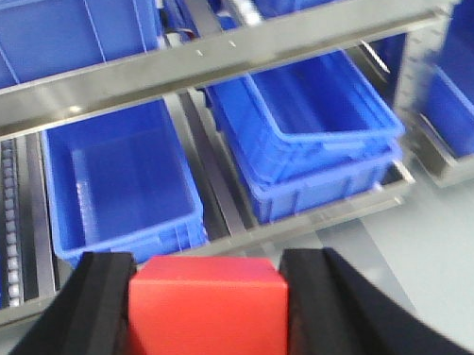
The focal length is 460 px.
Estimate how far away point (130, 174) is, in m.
1.412
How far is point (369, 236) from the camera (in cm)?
124.0
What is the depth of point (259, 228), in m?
1.260
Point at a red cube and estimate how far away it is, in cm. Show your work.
Position in the image: (209, 316)
Edges: (130, 327), (286, 327)
Size in pixels = 286 - 130 = 156 px
Real size ≈ 3.3 cm
Depth = focal length · real size / size in pixels = 460 · 3.3 / 156 = 9.7 cm
